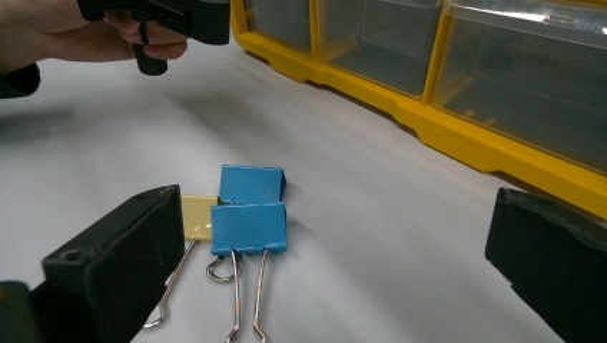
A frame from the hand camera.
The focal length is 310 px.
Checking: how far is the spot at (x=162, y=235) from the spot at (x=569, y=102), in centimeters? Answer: Just about 20.6 centimeters.
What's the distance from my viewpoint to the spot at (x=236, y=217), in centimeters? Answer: Approximately 17.3 centimeters.
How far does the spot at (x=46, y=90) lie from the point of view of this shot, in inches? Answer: Around 14.1 inches.
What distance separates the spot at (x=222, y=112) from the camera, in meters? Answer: Approximately 0.294 meters.
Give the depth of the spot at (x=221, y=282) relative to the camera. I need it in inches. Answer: Estimated at 6.7 inches.
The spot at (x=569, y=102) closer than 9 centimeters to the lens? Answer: Nope
